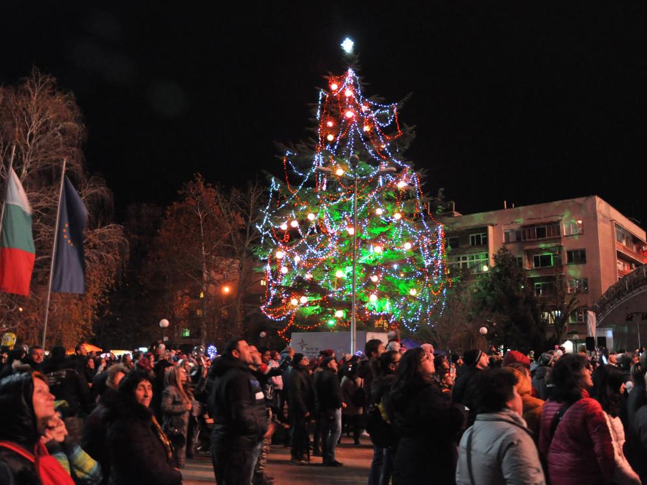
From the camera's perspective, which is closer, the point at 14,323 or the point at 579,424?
the point at 579,424

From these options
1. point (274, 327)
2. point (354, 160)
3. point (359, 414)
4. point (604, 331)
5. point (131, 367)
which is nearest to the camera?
point (131, 367)

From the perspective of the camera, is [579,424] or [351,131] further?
[351,131]

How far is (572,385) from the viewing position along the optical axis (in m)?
5.08

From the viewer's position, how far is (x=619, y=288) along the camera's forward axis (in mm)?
44771

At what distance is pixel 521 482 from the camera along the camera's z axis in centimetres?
370

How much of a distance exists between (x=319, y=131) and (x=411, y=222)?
6362 millimetres

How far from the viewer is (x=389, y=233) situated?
3100 cm

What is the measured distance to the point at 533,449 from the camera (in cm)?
382

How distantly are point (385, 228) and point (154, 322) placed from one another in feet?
81.6

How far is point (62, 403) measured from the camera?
17.0ft

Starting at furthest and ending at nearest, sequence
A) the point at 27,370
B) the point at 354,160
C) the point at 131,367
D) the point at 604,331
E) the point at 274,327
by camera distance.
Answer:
the point at 604,331, the point at 274,327, the point at 354,160, the point at 131,367, the point at 27,370

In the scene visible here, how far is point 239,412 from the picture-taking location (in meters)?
6.36

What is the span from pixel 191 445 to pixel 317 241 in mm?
19374

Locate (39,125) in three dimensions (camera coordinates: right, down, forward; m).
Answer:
(-11.70, -4.82, 26.71)

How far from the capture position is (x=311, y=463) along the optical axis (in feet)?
39.0

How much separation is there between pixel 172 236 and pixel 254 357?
127 feet

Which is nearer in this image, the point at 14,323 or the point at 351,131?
the point at 14,323

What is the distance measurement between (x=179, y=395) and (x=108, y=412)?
4.97 metres

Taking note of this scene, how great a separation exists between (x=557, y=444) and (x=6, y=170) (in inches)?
1018

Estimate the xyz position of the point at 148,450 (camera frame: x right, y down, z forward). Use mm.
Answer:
(-1247, 1487, 4626)

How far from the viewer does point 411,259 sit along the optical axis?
102ft

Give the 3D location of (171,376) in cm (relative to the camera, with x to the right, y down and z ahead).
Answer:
(-227, 202, 971)
